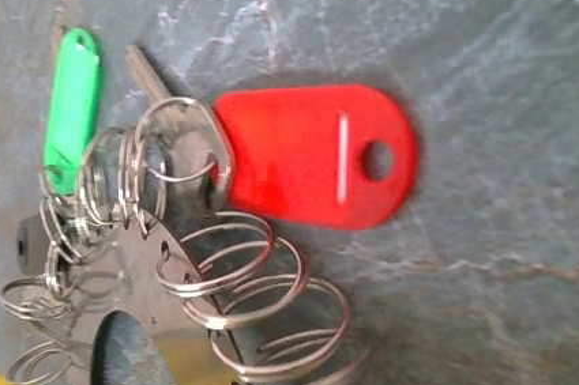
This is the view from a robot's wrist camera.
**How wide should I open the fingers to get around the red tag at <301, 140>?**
2.2 cm

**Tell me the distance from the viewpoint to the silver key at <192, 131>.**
10.9 cm

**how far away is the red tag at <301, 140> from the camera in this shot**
8.8 cm

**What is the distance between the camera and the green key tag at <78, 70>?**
14.7 cm

